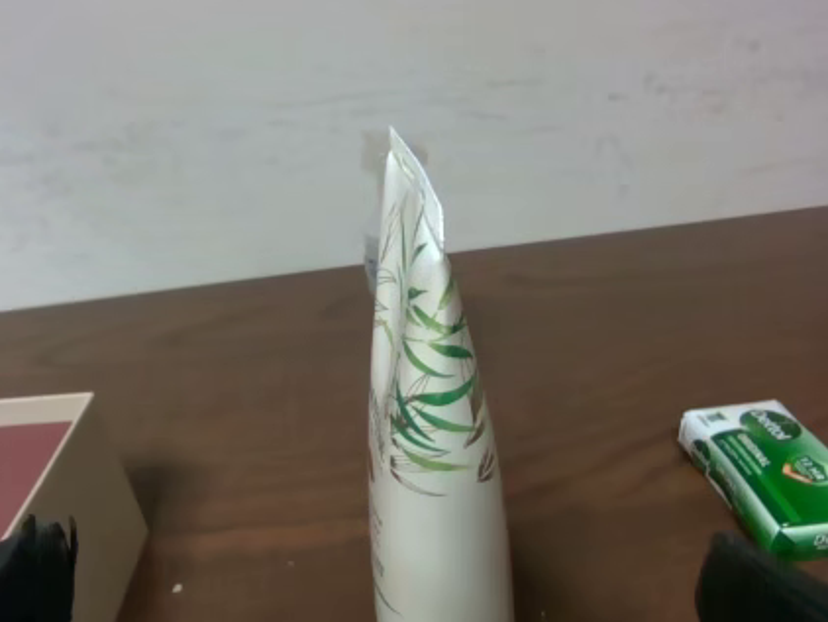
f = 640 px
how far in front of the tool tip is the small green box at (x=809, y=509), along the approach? 150mm
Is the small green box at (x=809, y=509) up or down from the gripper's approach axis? Down
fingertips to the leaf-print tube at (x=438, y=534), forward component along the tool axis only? 69mm
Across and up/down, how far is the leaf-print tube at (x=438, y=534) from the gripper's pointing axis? Right: 15mm, down: 51mm
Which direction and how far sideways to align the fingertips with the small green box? Right: 184mm
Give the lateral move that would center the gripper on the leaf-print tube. Right: 15mm
